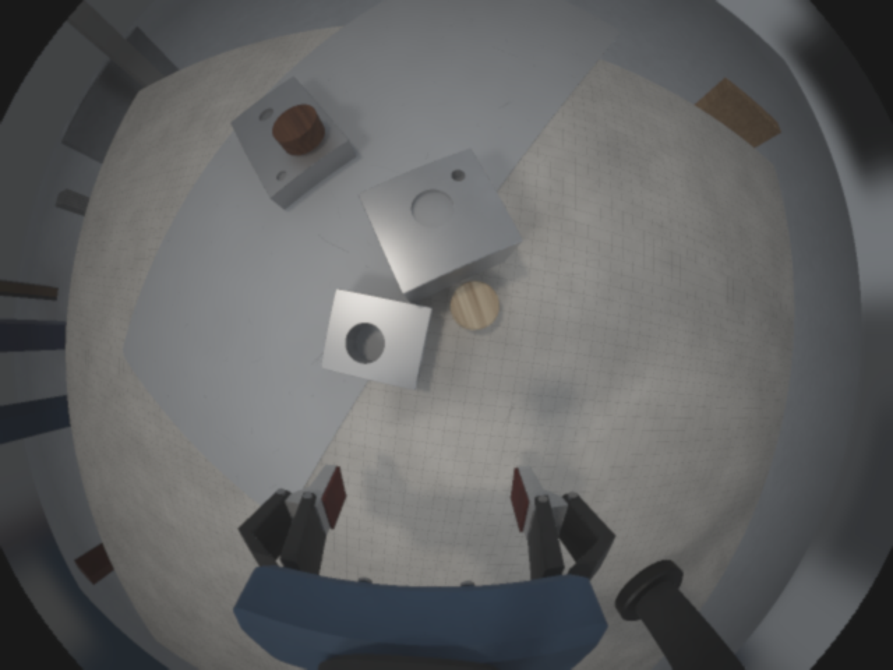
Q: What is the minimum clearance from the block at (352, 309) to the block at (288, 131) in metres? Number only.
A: 0.094
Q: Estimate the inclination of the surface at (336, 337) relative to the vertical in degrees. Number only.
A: 90
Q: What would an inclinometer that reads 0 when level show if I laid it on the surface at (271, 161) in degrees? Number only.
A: 0
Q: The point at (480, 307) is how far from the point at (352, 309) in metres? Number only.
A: 0.082
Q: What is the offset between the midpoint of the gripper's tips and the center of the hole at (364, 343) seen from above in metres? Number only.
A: 0.087
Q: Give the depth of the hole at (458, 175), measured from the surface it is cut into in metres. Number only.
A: 0.008
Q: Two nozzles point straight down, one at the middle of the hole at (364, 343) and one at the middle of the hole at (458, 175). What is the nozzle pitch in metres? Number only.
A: 0.113
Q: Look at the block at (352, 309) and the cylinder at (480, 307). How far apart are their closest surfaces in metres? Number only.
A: 0.012
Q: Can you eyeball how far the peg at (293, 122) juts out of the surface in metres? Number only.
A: 0.021
